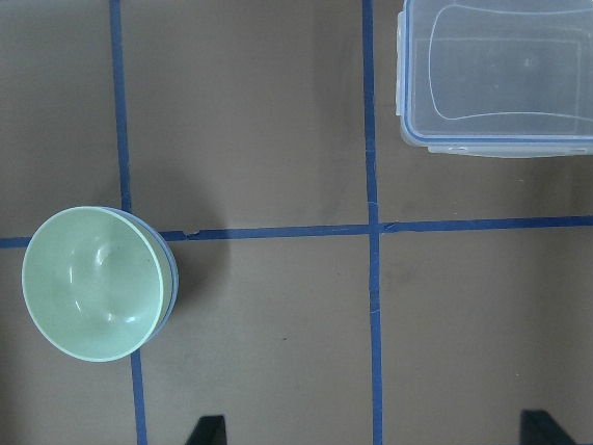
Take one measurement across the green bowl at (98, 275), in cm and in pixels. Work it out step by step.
True size: about 13.7 cm
Edge pixels: (28, 246), (163, 322)
Apparent size = sqrt((163 - 28)^2 + (322 - 246)^2) = 155 px
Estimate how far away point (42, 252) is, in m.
0.434
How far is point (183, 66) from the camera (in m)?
0.468
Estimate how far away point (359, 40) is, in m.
0.467
